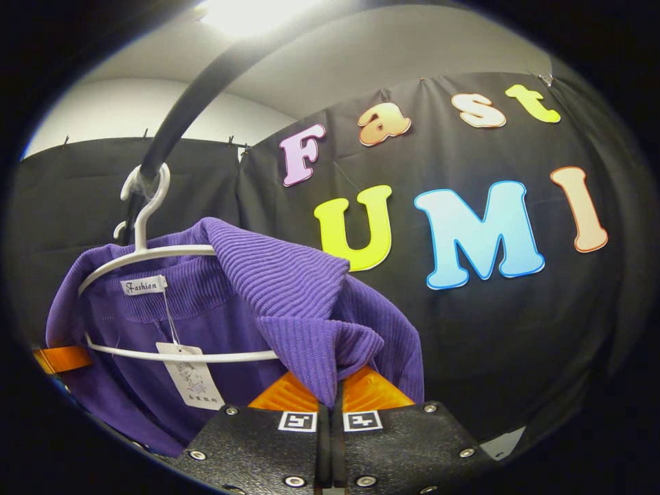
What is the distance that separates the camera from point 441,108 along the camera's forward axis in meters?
0.645

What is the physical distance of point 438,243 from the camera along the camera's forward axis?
2.011ft

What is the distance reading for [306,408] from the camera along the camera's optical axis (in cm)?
7.1

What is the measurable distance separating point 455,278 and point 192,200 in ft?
4.301

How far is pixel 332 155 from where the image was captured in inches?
36.81

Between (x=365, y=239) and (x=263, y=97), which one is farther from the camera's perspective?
(x=263, y=97)

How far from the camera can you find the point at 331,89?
2.068 m

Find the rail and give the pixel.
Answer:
(191, 103)

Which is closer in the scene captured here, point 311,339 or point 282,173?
point 311,339

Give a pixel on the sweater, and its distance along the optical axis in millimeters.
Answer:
[218,323], 152 millimeters

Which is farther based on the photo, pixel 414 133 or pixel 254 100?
pixel 254 100

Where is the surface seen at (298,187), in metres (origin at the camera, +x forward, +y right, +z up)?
(1.028, -0.152, 0.333)

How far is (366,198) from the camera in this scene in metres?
0.807

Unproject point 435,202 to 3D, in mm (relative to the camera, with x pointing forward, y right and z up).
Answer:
(635, 338, 165)

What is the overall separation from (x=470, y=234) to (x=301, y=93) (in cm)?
270.1

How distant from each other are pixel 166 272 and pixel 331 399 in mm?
161

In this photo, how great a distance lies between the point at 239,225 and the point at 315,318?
1.218 metres

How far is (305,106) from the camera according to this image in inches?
93.09

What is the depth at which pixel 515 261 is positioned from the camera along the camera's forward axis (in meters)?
0.477
